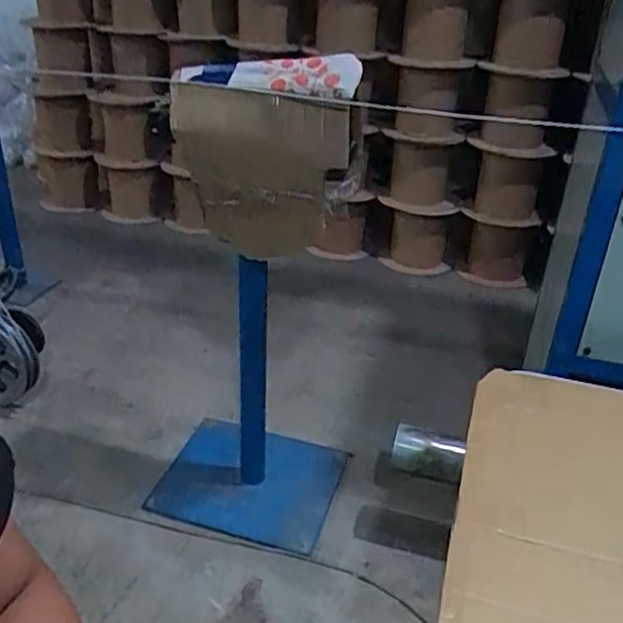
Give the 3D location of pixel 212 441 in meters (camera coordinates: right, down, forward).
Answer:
(-0.279, 0.365, 1.807)

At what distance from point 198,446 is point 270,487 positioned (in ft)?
0.815

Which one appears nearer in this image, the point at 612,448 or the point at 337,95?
the point at 612,448

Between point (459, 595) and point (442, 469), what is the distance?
2.817 ft

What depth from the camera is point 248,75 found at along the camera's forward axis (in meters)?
1.145

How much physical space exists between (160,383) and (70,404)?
34.2 centimetres

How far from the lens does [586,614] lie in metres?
0.601

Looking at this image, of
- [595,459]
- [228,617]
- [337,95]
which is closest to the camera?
[595,459]

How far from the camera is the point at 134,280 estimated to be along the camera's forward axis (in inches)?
102.64

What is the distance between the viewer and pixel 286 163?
1.192m

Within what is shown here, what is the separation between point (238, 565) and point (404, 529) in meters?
0.414

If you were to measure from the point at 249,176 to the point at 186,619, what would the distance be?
37.21 inches

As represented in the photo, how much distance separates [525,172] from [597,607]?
2037mm

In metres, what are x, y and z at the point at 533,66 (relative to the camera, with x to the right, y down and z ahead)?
(0.693, -0.766, 2.018)

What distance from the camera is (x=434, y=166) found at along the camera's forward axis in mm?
2631

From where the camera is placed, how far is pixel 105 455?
6.056 ft

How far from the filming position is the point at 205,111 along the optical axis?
1.165m

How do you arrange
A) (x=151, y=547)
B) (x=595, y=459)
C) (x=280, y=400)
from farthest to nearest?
1. (x=280, y=400)
2. (x=151, y=547)
3. (x=595, y=459)

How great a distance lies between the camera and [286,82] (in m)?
1.139

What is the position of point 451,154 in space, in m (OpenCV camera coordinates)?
(0.541, -0.607, 2.494)

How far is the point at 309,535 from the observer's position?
1576mm

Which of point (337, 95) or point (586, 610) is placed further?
point (337, 95)

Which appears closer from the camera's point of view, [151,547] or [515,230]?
[151,547]
